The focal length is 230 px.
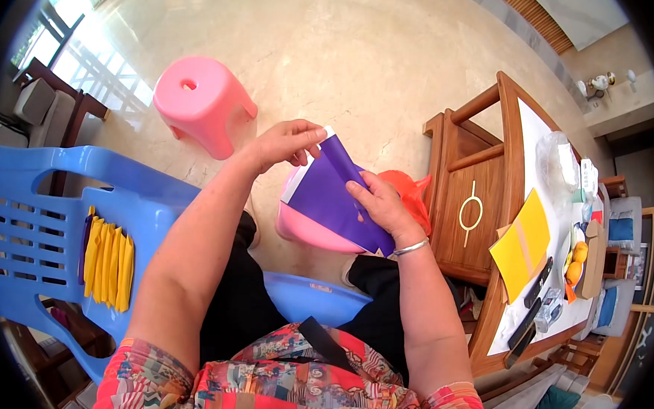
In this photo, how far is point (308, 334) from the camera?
0.305 meters

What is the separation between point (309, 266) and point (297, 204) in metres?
0.367

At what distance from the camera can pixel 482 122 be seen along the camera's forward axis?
1.059 meters

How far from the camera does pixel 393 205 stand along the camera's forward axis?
0.375m

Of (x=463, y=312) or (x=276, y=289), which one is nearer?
(x=276, y=289)

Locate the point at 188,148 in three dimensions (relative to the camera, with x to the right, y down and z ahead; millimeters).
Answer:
(-644, -261, 903)

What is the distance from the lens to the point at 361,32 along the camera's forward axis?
0.974 m

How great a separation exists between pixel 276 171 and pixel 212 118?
327 mm

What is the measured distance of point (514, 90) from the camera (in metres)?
0.445

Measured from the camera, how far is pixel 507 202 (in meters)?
0.415

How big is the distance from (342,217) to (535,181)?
555mm

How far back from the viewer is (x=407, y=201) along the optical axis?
811 millimetres

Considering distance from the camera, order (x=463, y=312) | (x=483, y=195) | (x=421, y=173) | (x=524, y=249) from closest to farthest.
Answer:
(x=524, y=249)
(x=483, y=195)
(x=463, y=312)
(x=421, y=173)

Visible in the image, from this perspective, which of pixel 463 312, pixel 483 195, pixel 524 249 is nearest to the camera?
pixel 524 249

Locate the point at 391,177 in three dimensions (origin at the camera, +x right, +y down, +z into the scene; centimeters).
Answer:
(24.4, -10.2, 83.8)

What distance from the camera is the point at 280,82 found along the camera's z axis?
3.040 ft

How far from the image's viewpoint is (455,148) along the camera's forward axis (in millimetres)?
752

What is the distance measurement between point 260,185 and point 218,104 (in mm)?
355

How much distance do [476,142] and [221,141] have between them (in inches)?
39.75

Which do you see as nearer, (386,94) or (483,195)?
(483,195)

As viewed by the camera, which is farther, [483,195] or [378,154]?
[378,154]

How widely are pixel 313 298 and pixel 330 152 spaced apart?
32.8 cm

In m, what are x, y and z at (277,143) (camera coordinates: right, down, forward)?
(-0.075, -0.092, 0.333)
